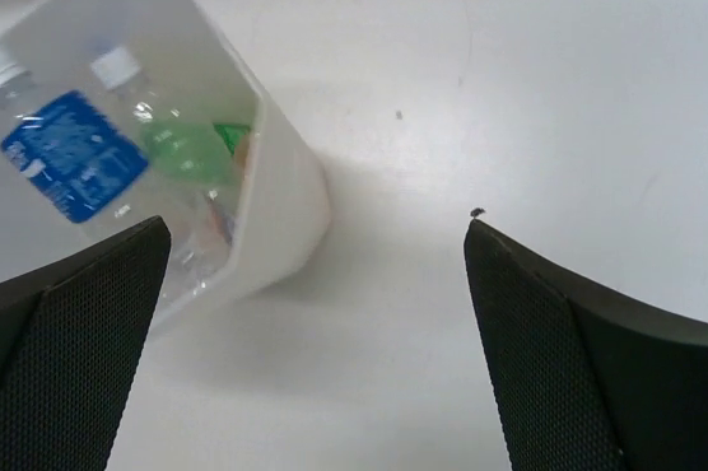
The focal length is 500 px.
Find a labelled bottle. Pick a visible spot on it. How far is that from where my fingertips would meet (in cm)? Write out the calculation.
Where the fingertips would meet: pixel (315, 228), depth ≈ 14.9 cm
Labelled bottle: pixel (63, 145), depth ≈ 29.2 cm
Ahead = object depth − fingertip depth = 29.2 − 14.9 = 14.3 cm
Right of the fingertips ≈ -15.5 cm
Down from the fingertips ≈ -3.3 cm
Total distance = √(ahead² + right² + down²) = √(14.3² + (-15.5)² + (-3.3)²) = 21.3 cm
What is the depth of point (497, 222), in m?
0.497
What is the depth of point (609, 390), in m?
0.070
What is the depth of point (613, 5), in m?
0.510
